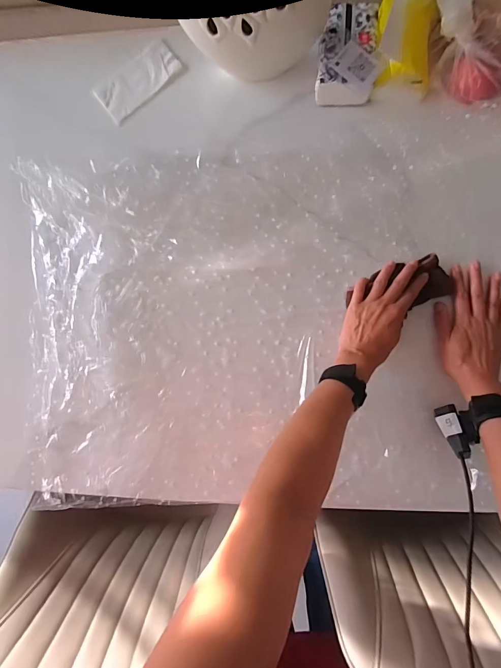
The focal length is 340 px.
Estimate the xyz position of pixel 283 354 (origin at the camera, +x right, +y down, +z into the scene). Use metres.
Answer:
(0.055, 0.034, 0.561)

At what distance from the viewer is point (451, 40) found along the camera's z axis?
1.703 ft

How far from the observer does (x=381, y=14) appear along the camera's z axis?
537mm

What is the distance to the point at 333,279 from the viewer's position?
1.853 feet

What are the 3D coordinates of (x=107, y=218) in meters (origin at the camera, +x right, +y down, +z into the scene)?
(-0.254, -0.205, 0.605)

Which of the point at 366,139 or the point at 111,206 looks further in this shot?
the point at 111,206

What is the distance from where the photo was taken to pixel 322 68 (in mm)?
544

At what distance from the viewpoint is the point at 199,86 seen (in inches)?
24.86

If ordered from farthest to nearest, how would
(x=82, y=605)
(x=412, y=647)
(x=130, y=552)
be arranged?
(x=130, y=552) → (x=82, y=605) → (x=412, y=647)

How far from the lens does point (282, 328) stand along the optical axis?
1.861 feet

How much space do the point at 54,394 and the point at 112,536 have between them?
1.019ft

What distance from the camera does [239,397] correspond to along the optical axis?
21.95 inches

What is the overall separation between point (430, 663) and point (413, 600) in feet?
0.233

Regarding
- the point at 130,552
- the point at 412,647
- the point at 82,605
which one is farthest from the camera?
the point at 130,552

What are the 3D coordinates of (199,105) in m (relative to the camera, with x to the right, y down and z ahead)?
(-0.097, -0.436, 0.647)

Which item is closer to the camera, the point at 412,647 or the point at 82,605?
the point at 412,647

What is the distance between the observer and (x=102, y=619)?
50.3 centimetres

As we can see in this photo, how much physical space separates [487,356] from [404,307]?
141mm

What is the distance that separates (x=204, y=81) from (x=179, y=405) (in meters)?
0.592

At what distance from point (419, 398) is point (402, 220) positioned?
0.289m

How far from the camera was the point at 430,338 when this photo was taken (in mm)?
544

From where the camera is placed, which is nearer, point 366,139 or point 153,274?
point 366,139

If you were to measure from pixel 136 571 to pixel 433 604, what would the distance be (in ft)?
1.530
